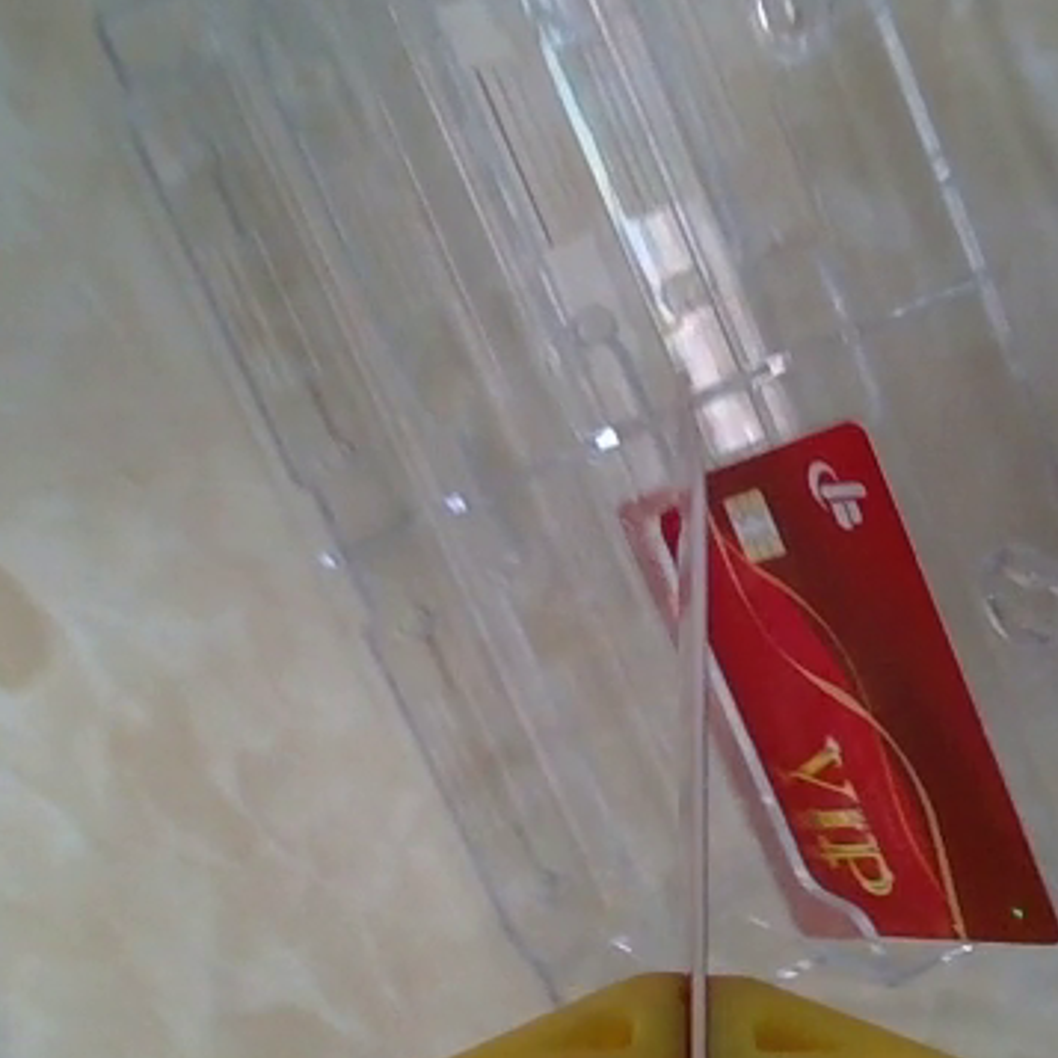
| the red credit card length estimate | 8.4 cm |
| the red credit card range from camera | 18.3 cm |
